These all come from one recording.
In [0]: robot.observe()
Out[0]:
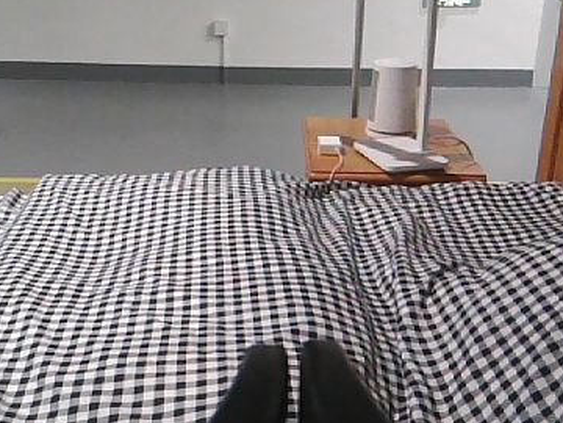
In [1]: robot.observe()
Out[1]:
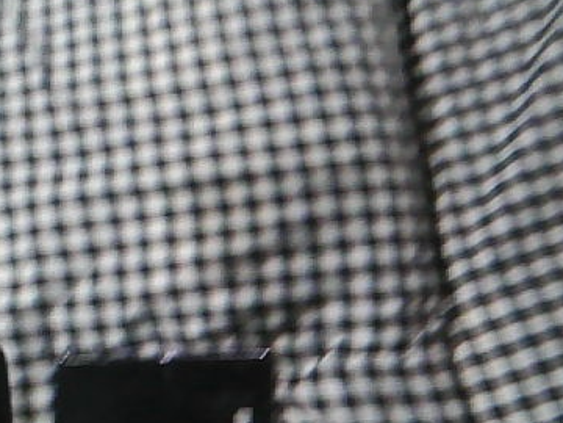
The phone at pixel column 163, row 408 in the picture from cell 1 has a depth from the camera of 22.4 inches.
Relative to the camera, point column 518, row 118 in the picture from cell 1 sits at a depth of 24.3 inches.
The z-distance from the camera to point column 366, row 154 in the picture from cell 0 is 71.2 inches.
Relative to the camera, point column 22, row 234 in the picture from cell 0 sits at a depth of 47.4 inches.
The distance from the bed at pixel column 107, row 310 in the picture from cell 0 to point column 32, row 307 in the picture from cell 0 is 3.7 inches.
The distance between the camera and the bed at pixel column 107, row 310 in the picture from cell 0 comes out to 37.6 inches.
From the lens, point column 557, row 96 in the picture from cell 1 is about 24.0 inches away.
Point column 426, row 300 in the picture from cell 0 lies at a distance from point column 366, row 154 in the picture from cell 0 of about 33.2 inches.
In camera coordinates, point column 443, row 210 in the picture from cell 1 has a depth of 24.0 inches.
